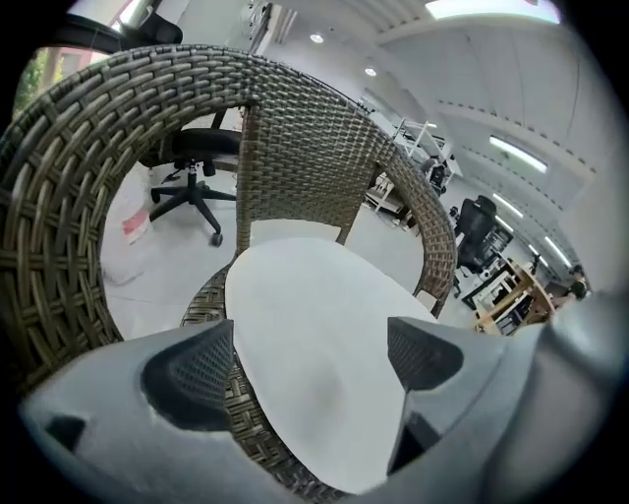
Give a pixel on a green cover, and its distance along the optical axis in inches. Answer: This photo doesn't show any green cover.
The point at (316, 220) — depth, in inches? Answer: Approximately 12.3 inches
